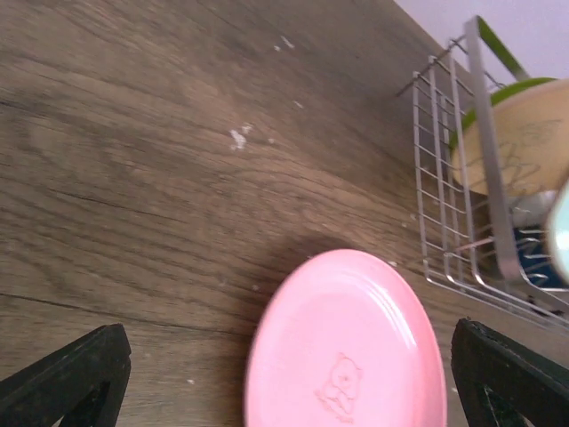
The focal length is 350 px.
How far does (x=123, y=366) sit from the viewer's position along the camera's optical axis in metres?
0.091

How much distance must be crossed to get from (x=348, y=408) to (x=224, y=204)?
180mm

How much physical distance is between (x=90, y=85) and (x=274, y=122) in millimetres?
143

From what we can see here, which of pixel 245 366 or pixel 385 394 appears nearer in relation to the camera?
pixel 245 366

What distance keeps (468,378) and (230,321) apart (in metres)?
0.169

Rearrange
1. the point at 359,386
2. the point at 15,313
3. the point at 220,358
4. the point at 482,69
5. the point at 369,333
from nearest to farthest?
the point at 15,313
the point at 220,358
the point at 359,386
the point at 369,333
the point at 482,69

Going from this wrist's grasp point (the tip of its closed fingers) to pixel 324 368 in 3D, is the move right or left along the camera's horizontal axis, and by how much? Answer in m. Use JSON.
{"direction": "right", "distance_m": 0.026}

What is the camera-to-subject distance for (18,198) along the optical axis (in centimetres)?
17.9

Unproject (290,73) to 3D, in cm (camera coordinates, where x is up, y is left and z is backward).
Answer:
(13.9, -0.2, -33.8)

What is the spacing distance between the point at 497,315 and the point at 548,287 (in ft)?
0.246

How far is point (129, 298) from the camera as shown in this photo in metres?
0.197

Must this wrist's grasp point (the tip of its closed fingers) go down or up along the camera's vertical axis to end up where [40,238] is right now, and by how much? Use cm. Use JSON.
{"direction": "up", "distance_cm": 2.3}

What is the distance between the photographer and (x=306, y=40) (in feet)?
1.211

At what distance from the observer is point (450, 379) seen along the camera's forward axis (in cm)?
35.4

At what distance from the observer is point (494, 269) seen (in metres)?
0.481

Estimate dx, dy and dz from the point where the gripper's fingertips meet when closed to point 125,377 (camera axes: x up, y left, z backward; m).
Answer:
(-0.009, 0.045, 0.002)

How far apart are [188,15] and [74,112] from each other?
133 millimetres

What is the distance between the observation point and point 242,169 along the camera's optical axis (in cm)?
27.1

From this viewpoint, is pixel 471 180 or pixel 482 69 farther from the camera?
pixel 471 180

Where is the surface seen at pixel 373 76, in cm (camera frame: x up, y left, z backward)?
(17.5, -10.7, -43.3)

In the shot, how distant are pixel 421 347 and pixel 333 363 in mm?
98

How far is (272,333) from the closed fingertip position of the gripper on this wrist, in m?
0.143

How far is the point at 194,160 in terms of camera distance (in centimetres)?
24.7

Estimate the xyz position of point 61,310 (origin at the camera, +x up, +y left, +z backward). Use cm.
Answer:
(-4.8, 11.6, -17.7)

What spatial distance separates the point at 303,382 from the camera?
245 millimetres

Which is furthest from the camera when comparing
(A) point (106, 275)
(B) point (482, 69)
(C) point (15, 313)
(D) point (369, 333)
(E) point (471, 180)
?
(E) point (471, 180)

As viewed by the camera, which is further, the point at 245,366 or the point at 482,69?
the point at 482,69
